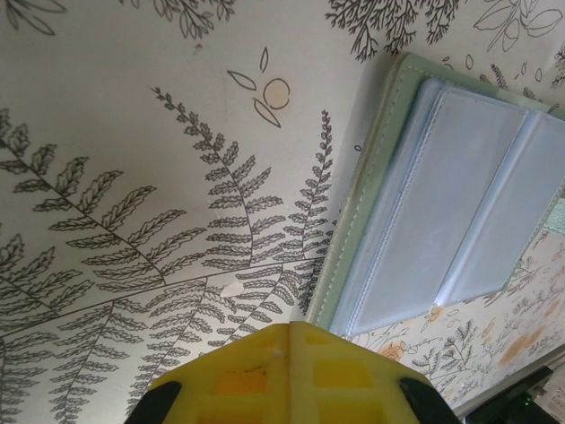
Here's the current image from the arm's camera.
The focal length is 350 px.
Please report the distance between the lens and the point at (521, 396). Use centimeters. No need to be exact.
Somewhere near 41 centimeters.
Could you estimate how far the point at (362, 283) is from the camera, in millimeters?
Depth: 124 millimeters.
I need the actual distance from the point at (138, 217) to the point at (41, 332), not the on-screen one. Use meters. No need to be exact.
Just about 0.04 meters.
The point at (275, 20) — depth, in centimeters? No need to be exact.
It's about 8 centimeters away.
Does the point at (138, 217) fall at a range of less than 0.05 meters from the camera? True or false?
False
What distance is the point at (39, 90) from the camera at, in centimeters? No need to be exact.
6 centimeters.
